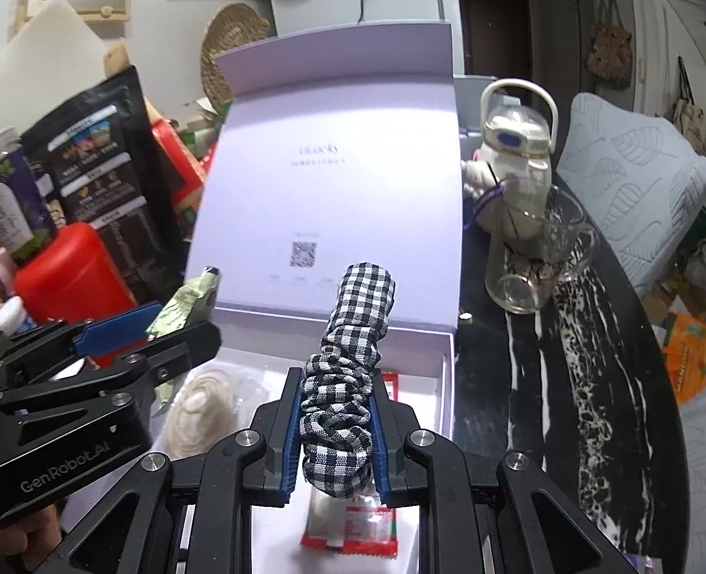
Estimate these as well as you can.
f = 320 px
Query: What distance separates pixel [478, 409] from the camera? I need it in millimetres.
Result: The camera is 215 mm from pixel [478, 409].
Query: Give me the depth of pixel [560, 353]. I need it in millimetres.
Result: Close to 239 mm.
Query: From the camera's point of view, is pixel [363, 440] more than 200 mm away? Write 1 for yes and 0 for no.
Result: 0
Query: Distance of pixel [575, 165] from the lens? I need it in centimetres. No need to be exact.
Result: I'd say 51 cm.
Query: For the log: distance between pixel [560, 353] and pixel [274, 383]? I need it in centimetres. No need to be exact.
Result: approx 26 cm
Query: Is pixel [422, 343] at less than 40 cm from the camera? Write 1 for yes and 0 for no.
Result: 1
